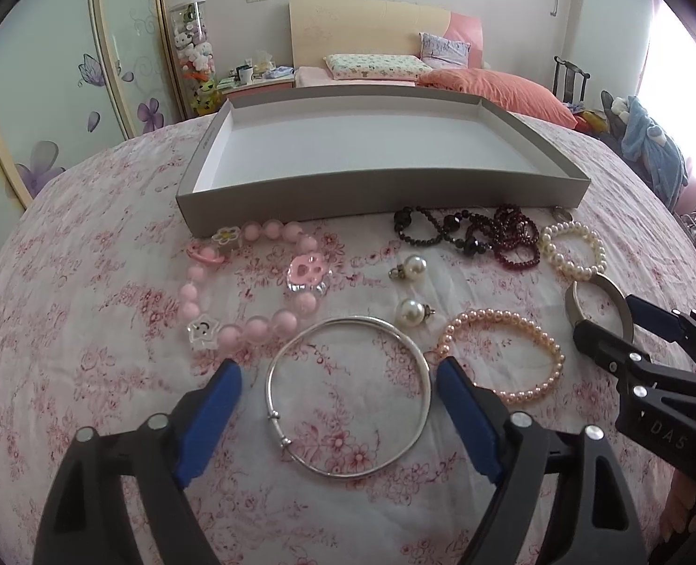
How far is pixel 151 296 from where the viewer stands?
0.454ft

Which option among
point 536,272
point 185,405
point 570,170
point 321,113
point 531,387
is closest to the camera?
point 185,405

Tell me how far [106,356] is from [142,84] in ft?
5.940

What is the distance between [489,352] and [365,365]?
0.199ft

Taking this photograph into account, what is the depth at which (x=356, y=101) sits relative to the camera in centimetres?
28.9

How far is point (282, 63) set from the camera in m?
1.566

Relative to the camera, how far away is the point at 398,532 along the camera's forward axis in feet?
0.252

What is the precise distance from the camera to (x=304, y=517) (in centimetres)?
8.0

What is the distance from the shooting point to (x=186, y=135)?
28.1cm

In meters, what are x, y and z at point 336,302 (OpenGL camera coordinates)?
(-0.005, -0.010, -0.139)

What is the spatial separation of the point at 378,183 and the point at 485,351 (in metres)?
0.107

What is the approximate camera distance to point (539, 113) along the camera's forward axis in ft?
2.962

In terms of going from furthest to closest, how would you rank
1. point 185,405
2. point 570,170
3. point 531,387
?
1. point 570,170
2. point 531,387
3. point 185,405

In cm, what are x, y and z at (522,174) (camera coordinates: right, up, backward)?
(12.2, 7.6, -16.3)

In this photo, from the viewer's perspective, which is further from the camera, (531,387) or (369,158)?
(369,158)

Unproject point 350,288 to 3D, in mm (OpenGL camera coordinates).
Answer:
(1, -3, -145)

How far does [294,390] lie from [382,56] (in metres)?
2.105

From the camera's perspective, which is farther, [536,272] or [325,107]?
[325,107]

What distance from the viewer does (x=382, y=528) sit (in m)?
0.078

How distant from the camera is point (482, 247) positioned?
0.156 metres

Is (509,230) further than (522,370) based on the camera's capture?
Yes

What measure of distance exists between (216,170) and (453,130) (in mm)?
249

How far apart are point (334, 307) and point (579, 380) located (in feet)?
0.461
